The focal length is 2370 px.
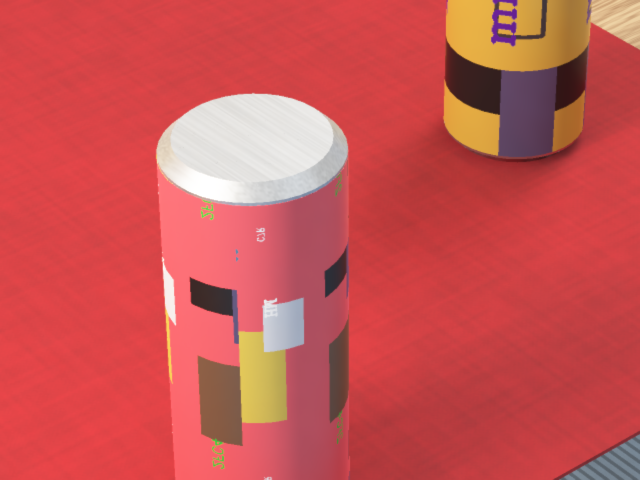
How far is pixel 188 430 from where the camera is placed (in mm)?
693

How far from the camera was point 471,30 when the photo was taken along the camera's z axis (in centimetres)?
85.7

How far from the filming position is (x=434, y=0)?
0.986 metres

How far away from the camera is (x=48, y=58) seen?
37.41 inches

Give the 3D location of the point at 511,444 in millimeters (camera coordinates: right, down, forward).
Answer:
(61, 65, 754)

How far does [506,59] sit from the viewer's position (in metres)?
0.856

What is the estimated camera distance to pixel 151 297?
2.687 ft

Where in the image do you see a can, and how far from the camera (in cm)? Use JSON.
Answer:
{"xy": [256, 289], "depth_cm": 65.2}

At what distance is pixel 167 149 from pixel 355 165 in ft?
0.787

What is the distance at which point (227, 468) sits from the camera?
2.268 feet

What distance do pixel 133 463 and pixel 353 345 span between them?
0.092m

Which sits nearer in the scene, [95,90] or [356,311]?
[356,311]

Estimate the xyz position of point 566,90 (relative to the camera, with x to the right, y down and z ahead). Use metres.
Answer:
(0.090, -0.055, 0.870)

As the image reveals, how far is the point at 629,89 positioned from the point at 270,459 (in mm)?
301

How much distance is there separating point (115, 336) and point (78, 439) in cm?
5.4

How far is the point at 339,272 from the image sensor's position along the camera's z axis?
66.7 centimetres

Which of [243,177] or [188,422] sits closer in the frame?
[243,177]

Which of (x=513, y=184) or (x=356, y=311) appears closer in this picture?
(x=356, y=311)
